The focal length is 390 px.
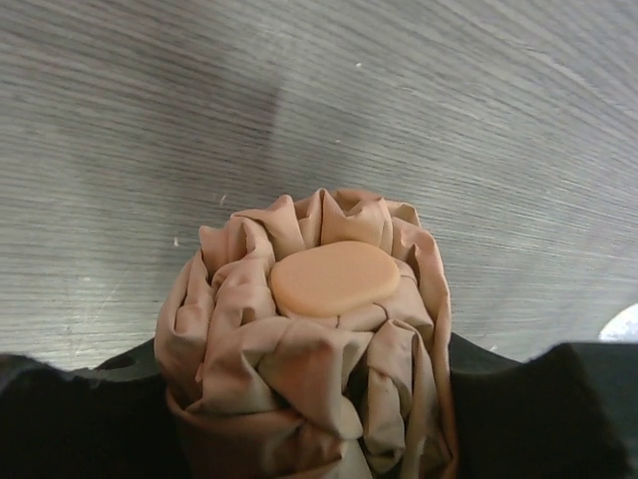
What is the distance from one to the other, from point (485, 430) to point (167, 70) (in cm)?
10.7

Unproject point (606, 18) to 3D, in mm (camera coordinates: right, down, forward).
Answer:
(112, -87, 152)

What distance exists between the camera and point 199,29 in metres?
0.100

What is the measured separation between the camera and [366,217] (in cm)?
8.8

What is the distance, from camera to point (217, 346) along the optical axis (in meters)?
0.069

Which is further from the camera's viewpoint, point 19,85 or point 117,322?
point 117,322

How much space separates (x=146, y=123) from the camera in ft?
0.357

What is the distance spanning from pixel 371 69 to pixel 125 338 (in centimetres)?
13.7

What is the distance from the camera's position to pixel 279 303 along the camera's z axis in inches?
3.01

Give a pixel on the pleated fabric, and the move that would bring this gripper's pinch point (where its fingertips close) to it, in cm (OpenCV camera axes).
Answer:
[298, 349], offset (0.0, 0.0, -8.3)

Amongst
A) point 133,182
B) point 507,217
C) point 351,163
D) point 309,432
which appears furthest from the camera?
point 507,217

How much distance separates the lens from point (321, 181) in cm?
14.6

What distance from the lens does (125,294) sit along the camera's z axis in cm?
14.2

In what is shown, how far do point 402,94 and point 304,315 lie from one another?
96 millimetres

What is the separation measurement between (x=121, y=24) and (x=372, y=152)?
8.8cm

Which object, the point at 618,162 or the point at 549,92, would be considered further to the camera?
the point at 618,162

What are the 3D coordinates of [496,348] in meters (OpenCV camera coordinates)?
(0.150, 0.090, 0.329)

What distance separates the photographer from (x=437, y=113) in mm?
147
